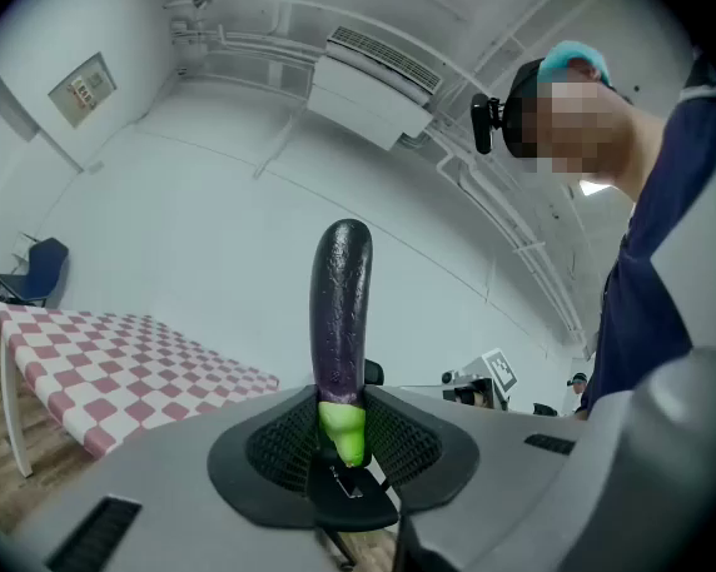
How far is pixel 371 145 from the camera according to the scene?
1.712 m

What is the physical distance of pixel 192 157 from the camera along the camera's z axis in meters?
1.059

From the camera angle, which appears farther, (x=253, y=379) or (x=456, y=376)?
(x=253, y=379)

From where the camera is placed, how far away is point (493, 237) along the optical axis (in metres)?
2.181

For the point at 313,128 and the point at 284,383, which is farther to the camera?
the point at 313,128

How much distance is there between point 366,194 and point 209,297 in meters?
1.473

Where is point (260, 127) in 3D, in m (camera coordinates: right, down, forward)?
(-0.865, -1.494, 1.317)

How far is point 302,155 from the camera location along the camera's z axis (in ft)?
4.713

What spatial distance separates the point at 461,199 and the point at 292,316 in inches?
89.05

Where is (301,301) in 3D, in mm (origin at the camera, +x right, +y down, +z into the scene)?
(-387, 102, 1243)

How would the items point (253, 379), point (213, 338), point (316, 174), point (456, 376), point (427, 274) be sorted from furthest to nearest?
point (427, 274) > point (316, 174) > point (213, 338) > point (253, 379) > point (456, 376)

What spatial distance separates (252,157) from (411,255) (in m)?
1.608

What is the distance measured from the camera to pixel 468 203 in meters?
2.088

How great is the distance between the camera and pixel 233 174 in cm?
118.6

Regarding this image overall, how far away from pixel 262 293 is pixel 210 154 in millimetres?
1303

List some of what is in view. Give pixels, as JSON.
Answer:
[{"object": "dark purple eggplant", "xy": [342, 303]}]

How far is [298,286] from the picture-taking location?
1.252 metres

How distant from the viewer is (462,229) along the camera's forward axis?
195.9 centimetres
